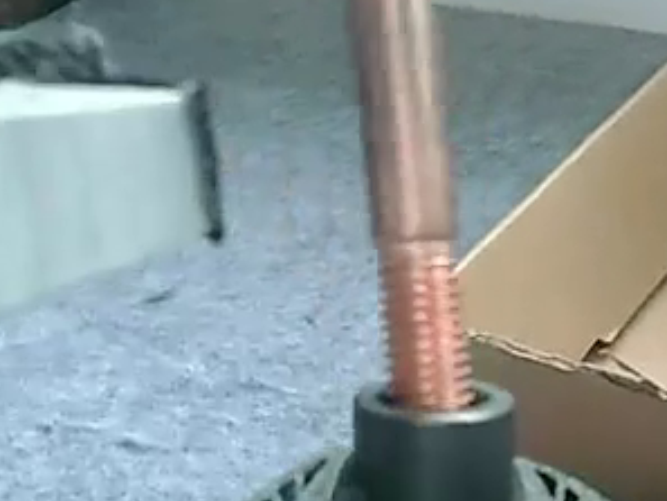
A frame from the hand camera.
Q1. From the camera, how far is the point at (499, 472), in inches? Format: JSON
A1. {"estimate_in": 4.2}

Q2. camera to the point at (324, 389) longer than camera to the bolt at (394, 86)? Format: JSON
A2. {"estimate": true}

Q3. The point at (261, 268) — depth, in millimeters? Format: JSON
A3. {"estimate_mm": 404}

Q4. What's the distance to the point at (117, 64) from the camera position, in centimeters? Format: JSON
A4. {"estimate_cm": 63.4}

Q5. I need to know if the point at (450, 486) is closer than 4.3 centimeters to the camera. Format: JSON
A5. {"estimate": false}

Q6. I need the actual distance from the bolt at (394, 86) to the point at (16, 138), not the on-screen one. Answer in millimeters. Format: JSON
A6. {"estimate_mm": 38}

